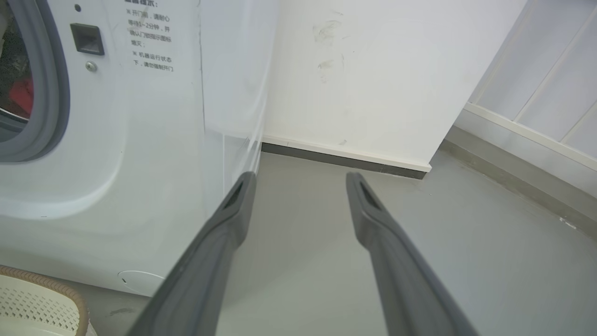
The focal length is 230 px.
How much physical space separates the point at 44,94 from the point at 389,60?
0.791 m

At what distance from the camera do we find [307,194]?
2.592 feet

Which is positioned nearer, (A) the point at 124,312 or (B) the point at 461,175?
(A) the point at 124,312

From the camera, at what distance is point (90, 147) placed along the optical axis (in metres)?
0.249

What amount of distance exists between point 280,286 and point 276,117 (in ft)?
1.888

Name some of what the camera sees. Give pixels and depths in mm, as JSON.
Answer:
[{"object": "white wall", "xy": [364, 70], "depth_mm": 751}]

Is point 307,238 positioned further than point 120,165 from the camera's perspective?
Yes

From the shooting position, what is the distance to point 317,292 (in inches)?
20.94

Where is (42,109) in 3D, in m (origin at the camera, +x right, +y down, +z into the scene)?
(-0.256, -0.056, 0.218)

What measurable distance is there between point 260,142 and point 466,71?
0.708 metres

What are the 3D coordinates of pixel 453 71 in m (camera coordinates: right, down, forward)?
(0.503, -0.304, 0.731)

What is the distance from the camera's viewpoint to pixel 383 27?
67.8 cm

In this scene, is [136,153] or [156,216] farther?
[156,216]

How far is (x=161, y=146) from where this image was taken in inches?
8.54

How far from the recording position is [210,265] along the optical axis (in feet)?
0.223

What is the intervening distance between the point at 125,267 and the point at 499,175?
1.459 m

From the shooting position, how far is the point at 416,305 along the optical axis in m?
0.056

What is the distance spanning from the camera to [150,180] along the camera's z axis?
24.4 centimetres
